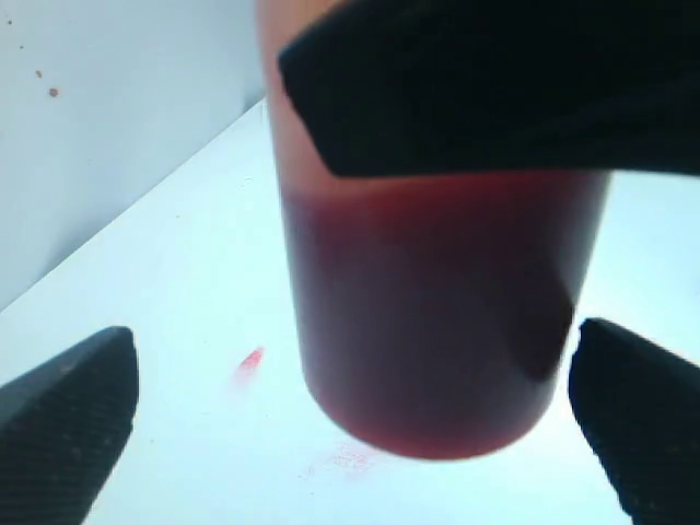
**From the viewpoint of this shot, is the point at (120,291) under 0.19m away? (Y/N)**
N

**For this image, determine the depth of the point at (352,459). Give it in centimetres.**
25.8cm

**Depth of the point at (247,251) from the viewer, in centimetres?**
43.1cm

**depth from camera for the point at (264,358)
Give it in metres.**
0.330m

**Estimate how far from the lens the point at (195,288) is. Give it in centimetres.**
41.2cm

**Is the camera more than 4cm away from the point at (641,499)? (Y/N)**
Y

